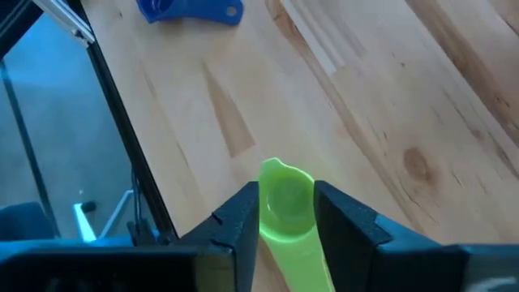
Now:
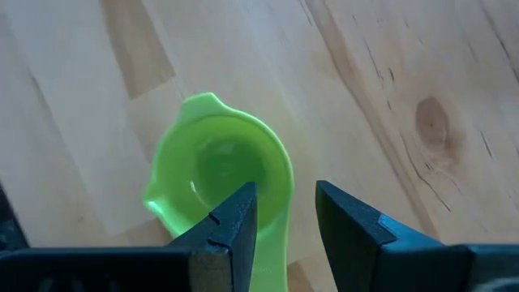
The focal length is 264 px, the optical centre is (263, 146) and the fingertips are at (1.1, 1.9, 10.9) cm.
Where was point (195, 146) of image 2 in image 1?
[269, 186]
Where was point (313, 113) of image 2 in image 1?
[337, 162]
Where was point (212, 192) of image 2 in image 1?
[280, 212]
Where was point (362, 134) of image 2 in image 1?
[369, 173]
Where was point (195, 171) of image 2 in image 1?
[270, 200]
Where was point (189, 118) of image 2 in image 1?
[264, 172]
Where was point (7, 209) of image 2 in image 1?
[170, 223]
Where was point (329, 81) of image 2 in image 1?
[346, 142]
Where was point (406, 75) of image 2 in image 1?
[395, 134]
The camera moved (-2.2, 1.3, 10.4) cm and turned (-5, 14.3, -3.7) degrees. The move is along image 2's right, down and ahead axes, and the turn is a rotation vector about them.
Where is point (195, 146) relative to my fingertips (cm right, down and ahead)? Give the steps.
Match in image 1: (269, 186)
Lens distortion: small
Corrected for the turn = (269, 186) rotated by (5, -14.3, 3.7) degrees = (200, 161)
Disparity in y = 161 - 146 = 15 px
Pixels from centre = 161 - 146 = 15 px
Depth = (focal length * move down - pixels from centre * move ahead) / disparity = (264 * 1.3 - 15 * 10.4) / 15 = (343.2 - 156) / 15 = 187.2 / 15 = 12.5 cm
Right of the camera = (x - centre x) * depth / focal length = (195 - 263) * 12.5 / 264 = -3.2 cm
Down from the camera = (y - centre y) * depth / focal length = (146 - 146) * 12.5 / 264 = 0.0 cm
Offset = (right, down, depth) - fingertips = (-3.2, 0.0, 12.5) - (1.1, 1.9, 10.9) = (-4.3, -1.9, 1.6) cm
Between the fingers? no
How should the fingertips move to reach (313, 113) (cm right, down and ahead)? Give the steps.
Match in image 1: (337, 162)
Lens distortion: small
Corrected for the turn = (337, 162) rotated by (5, -14.3, 3.7) degrees = (269, 141)
Disparity in x = 269 - 313 = -44 px
Pixels from centre = 269 - 263 = 6 px
Depth = (focal length * move right - pixels from centre * move ahead) / disparity = (264 * (-2.2) - 6 * 10.4) / (-44) = (-580.8 - 62.4) / (-44) = -643.2 / (-44) = 14.6 cm
Right of the camera = (x - centre x) * depth / focal length = (313 - 263) * 14.6 / 264 = 2.8 cm
Down from the camera = (y - centre y) * depth / focal length = (113 - 146) * 14.6 / 264 = -1.8 cm
Offset = (right, down, depth) - fingertips = (2.8, -1.8, 14.6) - (1.1, 1.9, 10.9) = (1.7, -3.7, 3.7) cm
Between the fingers? no
